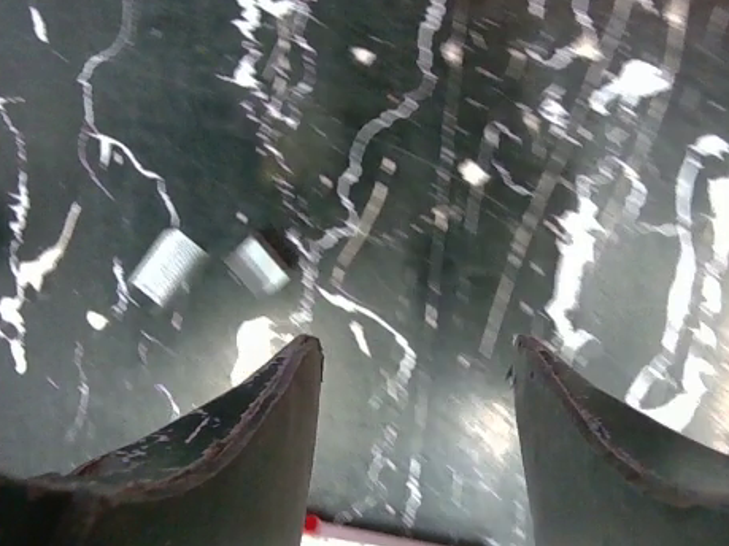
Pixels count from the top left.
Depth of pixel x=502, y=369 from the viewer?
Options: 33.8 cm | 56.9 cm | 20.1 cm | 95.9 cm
20.1 cm
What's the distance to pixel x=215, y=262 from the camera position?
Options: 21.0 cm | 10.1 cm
21.0 cm
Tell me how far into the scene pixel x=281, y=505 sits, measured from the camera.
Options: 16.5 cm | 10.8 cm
10.8 cm
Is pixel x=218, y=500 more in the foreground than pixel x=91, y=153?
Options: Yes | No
Yes
